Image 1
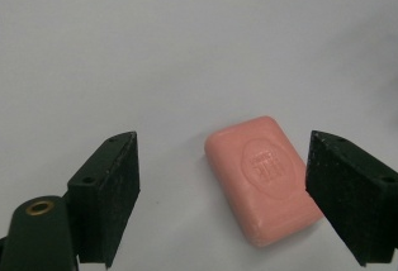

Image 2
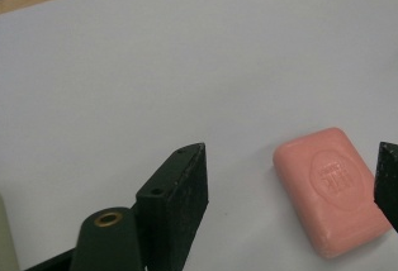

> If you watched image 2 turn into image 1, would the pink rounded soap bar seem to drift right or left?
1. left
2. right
1. left
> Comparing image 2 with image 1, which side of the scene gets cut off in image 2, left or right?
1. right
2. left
1. right
